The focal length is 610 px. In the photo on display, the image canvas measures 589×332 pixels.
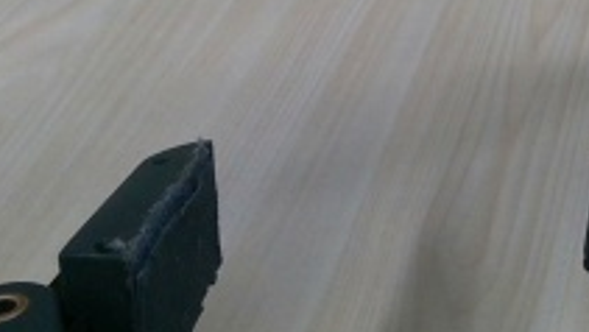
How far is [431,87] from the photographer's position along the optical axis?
0.703 ft

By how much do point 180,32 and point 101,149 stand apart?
0.195ft

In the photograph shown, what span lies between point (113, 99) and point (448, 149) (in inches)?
4.60

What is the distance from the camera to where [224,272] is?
0.18 m

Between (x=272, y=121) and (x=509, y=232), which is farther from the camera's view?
(x=272, y=121)

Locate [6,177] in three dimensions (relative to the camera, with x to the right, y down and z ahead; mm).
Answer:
(-90, 3, 200)

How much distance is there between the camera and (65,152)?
0.670 ft

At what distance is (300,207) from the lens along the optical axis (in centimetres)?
18.7

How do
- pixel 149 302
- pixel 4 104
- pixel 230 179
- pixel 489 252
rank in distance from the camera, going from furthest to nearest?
1. pixel 4 104
2. pixel 230 179
3. pixel 489 252
4. pixel 149 302

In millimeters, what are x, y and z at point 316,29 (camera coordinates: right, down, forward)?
(9, -53, 235)

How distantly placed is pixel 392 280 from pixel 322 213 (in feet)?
0.10

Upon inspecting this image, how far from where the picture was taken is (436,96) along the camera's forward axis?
0.694 feet

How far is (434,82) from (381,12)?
43mm

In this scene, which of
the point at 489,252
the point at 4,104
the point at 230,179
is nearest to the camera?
the point at 489,252

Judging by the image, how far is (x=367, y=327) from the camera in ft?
0.54

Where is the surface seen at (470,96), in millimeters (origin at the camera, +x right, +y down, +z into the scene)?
(63, -25, 211)

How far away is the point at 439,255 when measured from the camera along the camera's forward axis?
0.17 meters

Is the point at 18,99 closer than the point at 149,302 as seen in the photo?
No

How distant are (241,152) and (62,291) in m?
0.13

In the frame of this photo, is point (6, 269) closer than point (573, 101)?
Yes

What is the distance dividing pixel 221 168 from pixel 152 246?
123mm

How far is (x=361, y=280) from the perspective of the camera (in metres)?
0.17

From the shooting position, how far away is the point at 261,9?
0.24 m
